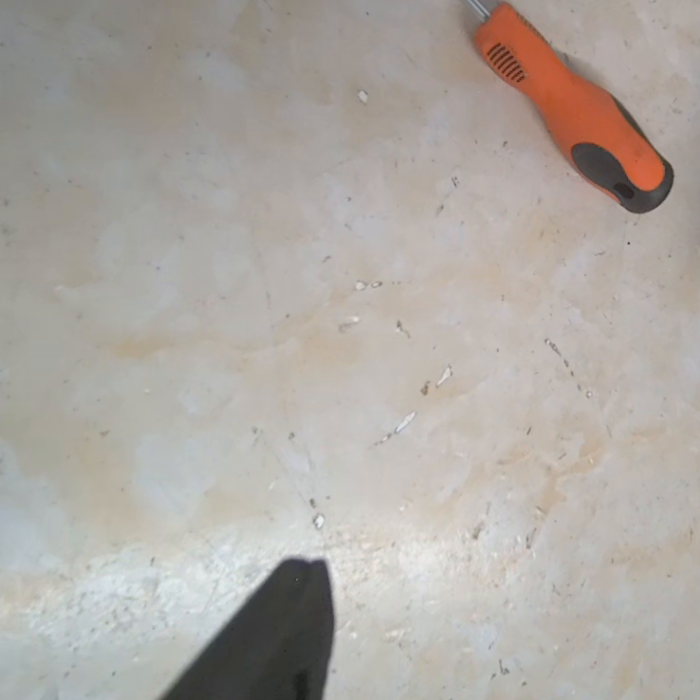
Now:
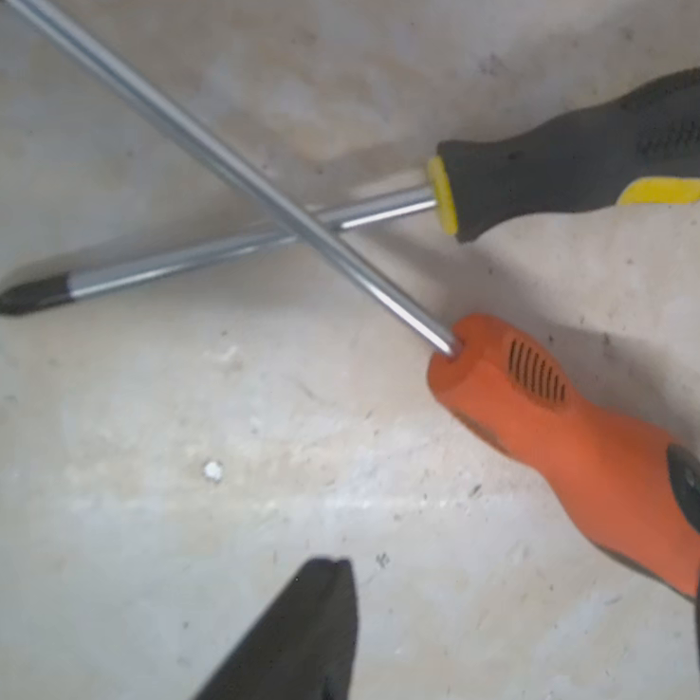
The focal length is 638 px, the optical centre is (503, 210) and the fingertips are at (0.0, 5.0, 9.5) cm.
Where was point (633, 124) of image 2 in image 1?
out of view
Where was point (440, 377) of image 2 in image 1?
[481, 29]
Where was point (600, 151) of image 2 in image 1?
out of view
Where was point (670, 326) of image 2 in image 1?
[601, 56]
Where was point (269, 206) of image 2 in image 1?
out of view
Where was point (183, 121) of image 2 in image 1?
out of view
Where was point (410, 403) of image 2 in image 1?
[462, 74]
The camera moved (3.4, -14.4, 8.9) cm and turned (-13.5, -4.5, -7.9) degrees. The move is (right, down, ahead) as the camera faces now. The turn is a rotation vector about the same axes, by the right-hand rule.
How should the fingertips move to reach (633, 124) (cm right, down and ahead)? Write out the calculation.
Same point in image 1: out of view, so can't triangulate
Depth ≈ 11.7 cm
Right of the camera = (x - centre x) × depth / focal length = (633 - 503) × 11.7 / 638 = 2.4 cm
Down from the camera = (y - centre y) × depth / focal length = (124 - 210) × 11.7 / 638 = -1.6 cm
Offset = (right, down, depth) - fingertips = (2.4, -1.6, 11.7) - (0.0, 5.0, 9.5) = (2.4, -6.6, 2.2) cm
Would closing now pinch that exact spot? no
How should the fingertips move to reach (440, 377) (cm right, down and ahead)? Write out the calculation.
Same point in image 1: (481, 29)
Lens distortion: small
Corrected for the turn = (481, 29) rotated by (13.5, 4.5, 7.9) degrees = (570, -147)
Parallax in y = -147 - 377 = -524 px
Pixels from centre = -147 - 210 = -357 px
Depth = (focal length × move down - pixels from centre × move ahead) / parallax = (638 × (-14.4) - (-357) × 8.9) / (-524) = (-9187.2 - (-3177.3)) / (-524) = -6009.9 / (-524) = 11.5 cm
Right of the camera ≈ -1.1 cm
Down from the camera ≈ 2.8 cm
Offset = (right, down, depth) - fingertips = (-1.1, 2.8, 11.5) - (0.0, 5.0, 9.5) = (-1.1, -2.2, 2.0) cm
Would closing now pinch that exact spot? no
